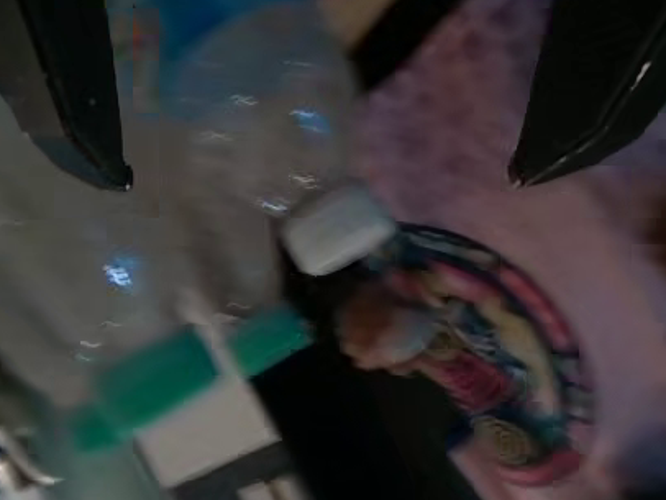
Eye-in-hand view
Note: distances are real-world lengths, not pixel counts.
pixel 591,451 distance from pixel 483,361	0.128m
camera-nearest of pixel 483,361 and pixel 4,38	pixel 4,38
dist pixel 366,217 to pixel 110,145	0.096m
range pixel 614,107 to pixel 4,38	0.074m
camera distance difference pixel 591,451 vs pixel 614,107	0.556m
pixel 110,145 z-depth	0.094m
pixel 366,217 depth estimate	0.180m
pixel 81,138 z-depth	0.084m
